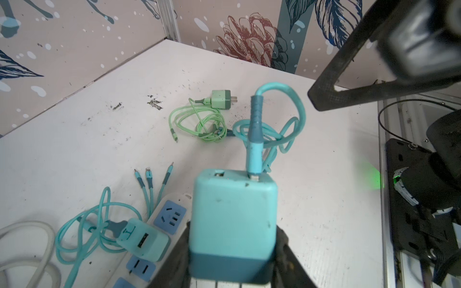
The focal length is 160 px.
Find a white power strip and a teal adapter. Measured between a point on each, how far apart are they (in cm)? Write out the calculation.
White power strip: pixel (135, 273), depth ≈ 18.5 cm
Teal adapter: pixel (233, 232), depth ≈ 7.3 cm
Difference in the image plane ≈ 15.1 cm
Depth difference = 18.5 - 7.3 = 11.2 cm
Distance = √(difference in the image plane² + depth difference²) = √(15.1² + 11.2²) = 18.8 cm
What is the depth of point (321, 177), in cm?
28.3
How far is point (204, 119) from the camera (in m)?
0.36
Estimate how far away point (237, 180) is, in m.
0.08
